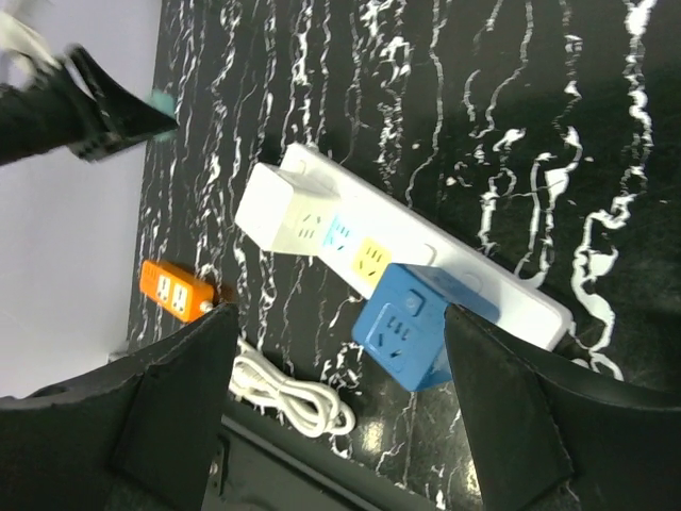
What's the depth to the plug @ <410, 328>?

248 mm.

Depth estimate for pixel <576, 384>, please.

76 mm.

what depth is pixel <403, 489> at

348 mm.

Which sits in front relative to the camera, pixel <189, 465> or pixel <190, 254>?

Pixel <189, 465>.

How far does pixel <123, 141> sit from the plug @ <410, 328>?

365 mm.

Which object has the greater depth, pixel <409, 233> or pixel <316, 143>?

Pixel <316, 143>.

